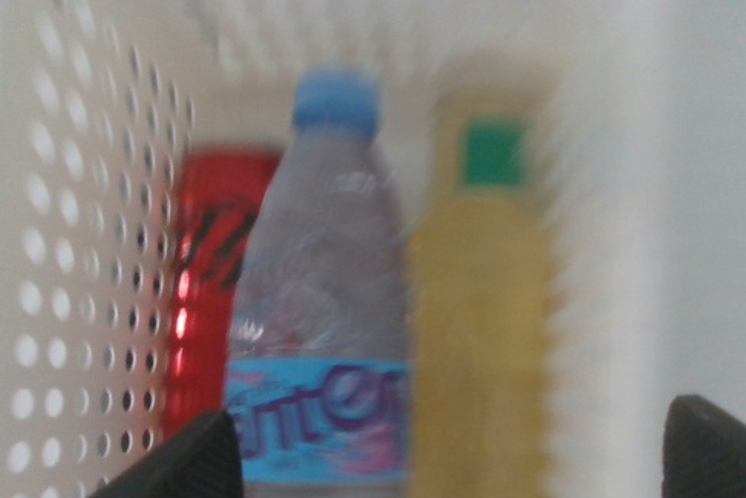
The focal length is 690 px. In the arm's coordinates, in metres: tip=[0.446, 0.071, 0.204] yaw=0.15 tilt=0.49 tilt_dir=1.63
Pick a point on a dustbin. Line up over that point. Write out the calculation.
Dustbin: pixel (71, 262)
Where the gripper would land: (423, 400)
Error right in the image ≈ -0.113 m
Error up in the image ≈ 0.051 m
Image right, in the arm's axes = (cos(yaw), sin(yaw)) = (cos(0.15), sin(0.15)) = (0.989, 0.149)
Image up, in the arm's axes = (-sin(yaw), cos(yaw)) = (-0.149, 0.989)
Move = error right · image right + error up · image up = -0.113 · (0.989, 0.149) + 0.051 · (-0.149, 0.989) = (-0.119, 0.034) m
Goal = tip + move = (0.446, 0.071) + (-0.119, 0.034) = (0.327, 0.105) m
Distance to move = √((-0.119)² + 0.034²) = 0.124 m
Lined up already (within 0.02 m)? 0.124 ≥ 0.02, so no
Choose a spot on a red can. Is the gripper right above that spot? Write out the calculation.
Red can: pixel (213, 291)
Where the gripper would land: (423, 400)
Error right in the image ≈ -0.086 m
Error up in the image ≈ 0.048 m
Image right, in the arm's axes = (cos(yaw), sin(yaw)) = (cos(0.15), sin(0.15)) = (0.989, 0.149)
Image up, in the arm's axes = (-sin(yaw), cos(yaw)) = (-0.149, 0.989)
Move = error right · image right + error up · image up = -0.086 · (0.989, 0.149) + 0.048 · (-0.149, 0.989) = (-0.092, 0.035) m
Goal = tip + move = (0.446, 0.071) + (-0.092, 0.035) = (0.354, 0.106) m
Distance to move = √((-0.092)² + 0.035²) = 0.098 m
Lined up (within 0.02 m)? 0.098 ≥ 0.02, so no
